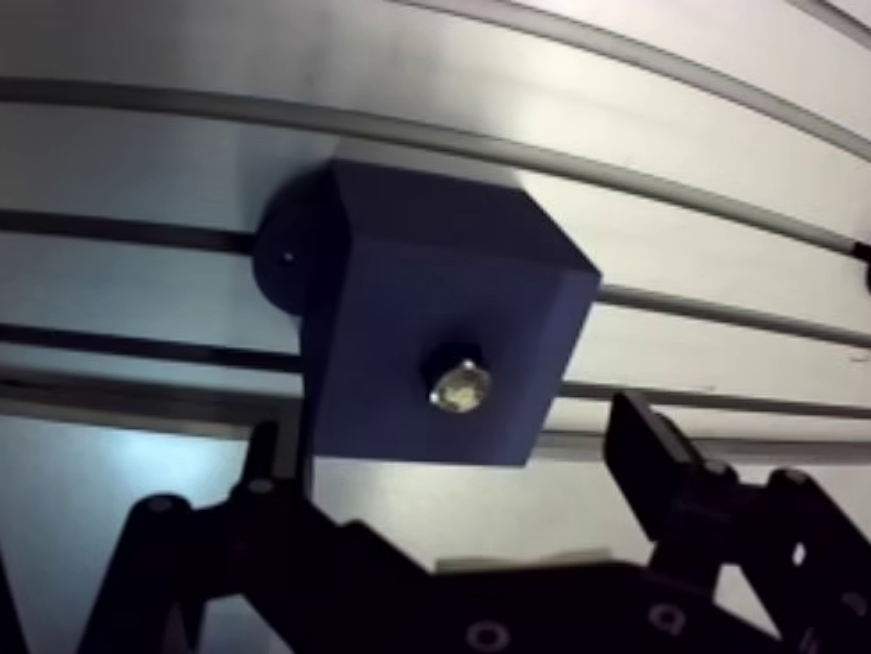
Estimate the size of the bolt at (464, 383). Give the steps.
Actual size ≈ 1.6 cm
Opposite edges: (446, 411), (477, 365)
Size in the image = √((477 − 446)² + (411 − 365)²) = 55 px
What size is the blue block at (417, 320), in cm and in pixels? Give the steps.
Actual size ≈ 9.7 cm
Opposite edges: (394, 461), (441, 176)
Size in the image = √((441 − 394)² + (461 − 176)²) = 289 px
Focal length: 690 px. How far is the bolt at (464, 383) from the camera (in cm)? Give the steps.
Distance = focal length × actual size ÷ size in the image = 690 × 1.6 ÷ 55 = 20.1 cm
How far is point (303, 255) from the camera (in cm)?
23.9
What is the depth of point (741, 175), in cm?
24.9
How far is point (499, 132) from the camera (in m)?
0.233
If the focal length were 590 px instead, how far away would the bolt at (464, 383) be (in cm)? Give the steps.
Distance = focal length × actual size ÷ size in the image = 590 × 1.6 ÷ 55 = 17.2 cm
